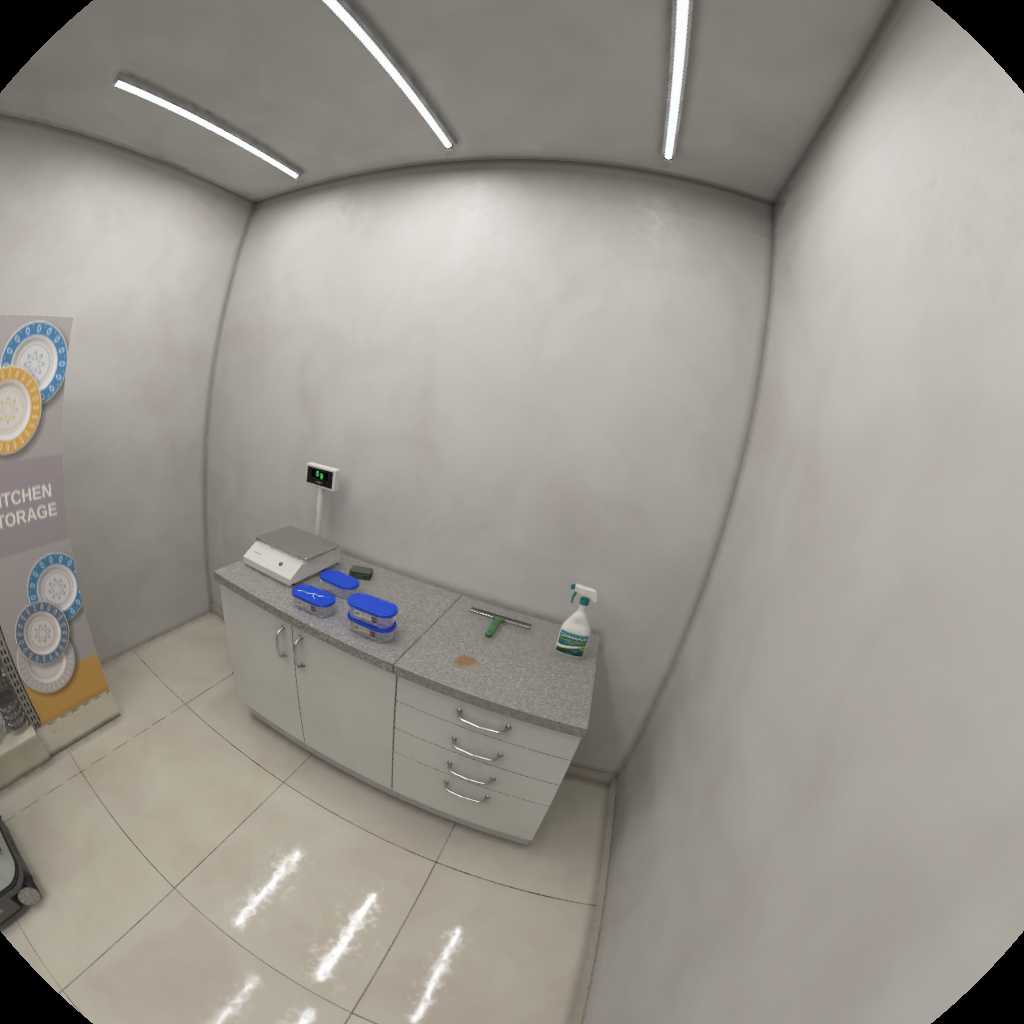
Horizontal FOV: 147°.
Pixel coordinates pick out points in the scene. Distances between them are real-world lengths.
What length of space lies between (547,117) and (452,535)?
5.628 feet

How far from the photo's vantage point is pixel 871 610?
17.47 inches

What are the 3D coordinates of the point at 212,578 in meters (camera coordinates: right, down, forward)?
(-2.057, 0.457, 2.178)

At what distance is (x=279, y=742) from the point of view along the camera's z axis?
4.870ft

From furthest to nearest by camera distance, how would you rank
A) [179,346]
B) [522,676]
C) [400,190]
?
[179,346], [400,190], [522,676]

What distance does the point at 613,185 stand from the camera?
1189 millimetres

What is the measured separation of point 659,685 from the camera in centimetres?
152.7

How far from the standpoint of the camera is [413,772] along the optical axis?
1.24 meters

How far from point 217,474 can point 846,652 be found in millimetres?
2847

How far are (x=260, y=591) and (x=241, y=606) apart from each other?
169 mm

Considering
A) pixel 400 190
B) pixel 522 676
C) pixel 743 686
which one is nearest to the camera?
pixel 743 686

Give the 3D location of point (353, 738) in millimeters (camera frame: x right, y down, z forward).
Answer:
(-614, 877, 1289)

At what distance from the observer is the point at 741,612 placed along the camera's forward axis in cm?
99.6

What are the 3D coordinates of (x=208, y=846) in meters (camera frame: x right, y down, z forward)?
(-1.163, 1.282, 0.812)

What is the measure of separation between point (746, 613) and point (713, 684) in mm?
249

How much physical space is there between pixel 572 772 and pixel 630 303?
213.8cm

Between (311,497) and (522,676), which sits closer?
(522,676)

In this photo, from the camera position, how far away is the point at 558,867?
3.870ft

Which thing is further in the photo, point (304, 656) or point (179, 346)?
point (179, 346)

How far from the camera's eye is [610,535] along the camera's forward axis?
1.47 meters

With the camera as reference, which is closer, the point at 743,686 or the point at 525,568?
the point at 743,686

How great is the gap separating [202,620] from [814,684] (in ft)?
10.39

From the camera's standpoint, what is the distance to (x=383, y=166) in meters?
1.36
